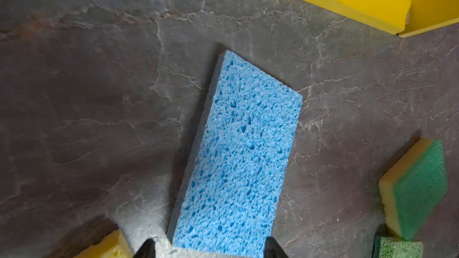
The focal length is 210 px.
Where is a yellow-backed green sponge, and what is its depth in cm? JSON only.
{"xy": [414, 184], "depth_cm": 24.0}
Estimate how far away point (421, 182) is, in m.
0.248
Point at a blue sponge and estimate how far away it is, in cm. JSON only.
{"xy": [225, 207], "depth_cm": 14.1}
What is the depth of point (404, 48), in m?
0.262
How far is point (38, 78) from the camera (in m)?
0.105
